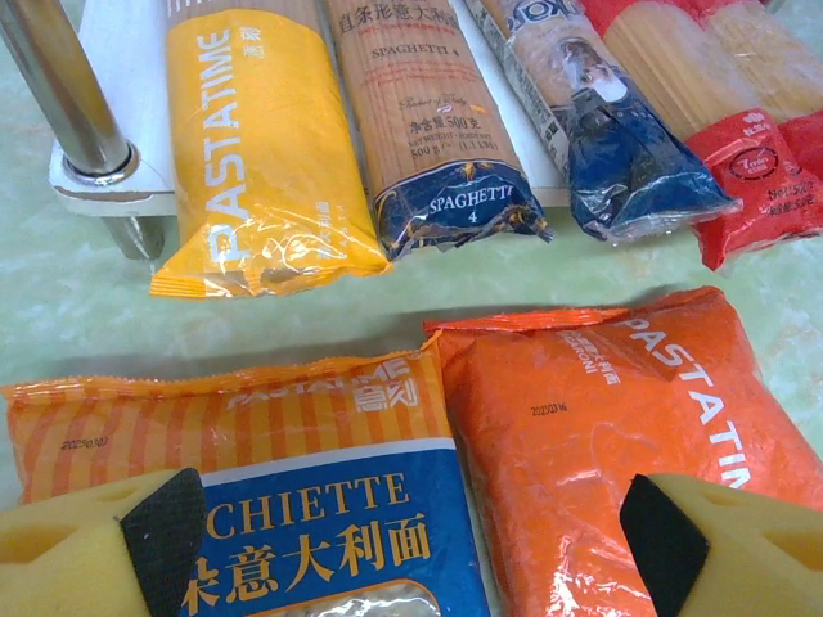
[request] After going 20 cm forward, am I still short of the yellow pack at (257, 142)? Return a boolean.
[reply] false
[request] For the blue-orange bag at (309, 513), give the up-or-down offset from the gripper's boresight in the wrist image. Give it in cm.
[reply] down: 7.9 cm
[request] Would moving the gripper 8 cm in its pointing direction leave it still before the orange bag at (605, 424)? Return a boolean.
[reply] true
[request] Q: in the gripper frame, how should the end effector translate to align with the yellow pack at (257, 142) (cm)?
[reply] left: 6.6 cm; up: 3.2 cm
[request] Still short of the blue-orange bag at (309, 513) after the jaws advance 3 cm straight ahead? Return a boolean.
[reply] true
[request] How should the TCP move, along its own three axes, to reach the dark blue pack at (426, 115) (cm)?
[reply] right: 0.2 cm; up: 3.7 cm; forward: 17.5 cm
